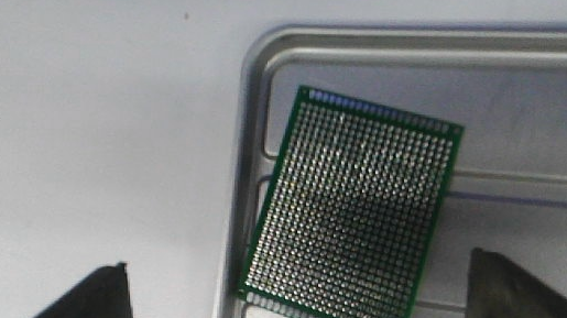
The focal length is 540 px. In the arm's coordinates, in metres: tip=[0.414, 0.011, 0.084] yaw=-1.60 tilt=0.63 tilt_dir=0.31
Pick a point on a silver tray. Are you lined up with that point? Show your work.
Silver tray: at (547, 186)
Going straight down, the gripper lands at: (346, 290)
Error right in the picture: about 0.067 m
Error up in the picture: about 0.031 m
Picture right, in the arm's axes = (cos(yaw), sin(yaw)) = (cos(-1.60), sin(-1.60)) = (-0.029, -1.000)
Picture up, in the arm's axes = (-sin(yaw), cos(yaw)) = (1.000, -0.029)
Move = error right * picture right + error up * picture up = 0.067 * (-0.029, -1.000) + 0.031 * (1.000, -0.029) = (0.029, -0.068) m
Goal = tip + move = (0.414, 0.011) + (0.029, -0.068) = (0.443, -0.057) m
Distance to move = sqrt(0.029^2 + (-0.068)^2) = 0.074 m
Lined up (within 0.02 m)? 0.074 >= 0.02, so no
